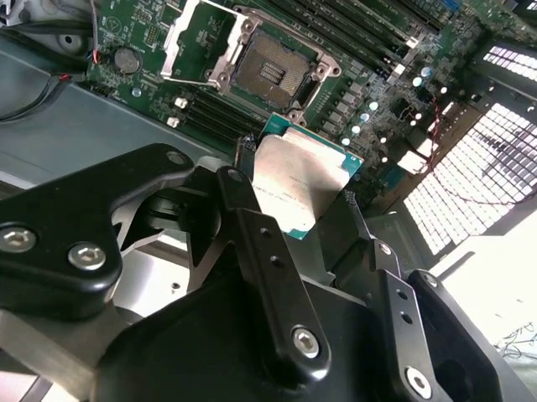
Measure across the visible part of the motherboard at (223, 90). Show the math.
Physical size ≈ 32.4 cm
Endpoints: (93, 90), (457, 90)
Size in the image = 457 - 93 = 364 px
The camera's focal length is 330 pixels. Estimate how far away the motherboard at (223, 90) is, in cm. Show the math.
Distance from the camera = focal length × physical size / size in the image = 330 × 32.4 / 364 = 29.4 cm
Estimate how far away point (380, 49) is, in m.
0.273
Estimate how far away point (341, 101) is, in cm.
29.7
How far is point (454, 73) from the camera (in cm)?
28.6
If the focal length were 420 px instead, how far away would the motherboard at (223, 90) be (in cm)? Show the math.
Distance from the camera = focal length × physical size / size in the image = 420 × 32.4 / 364 = 37.4 cm
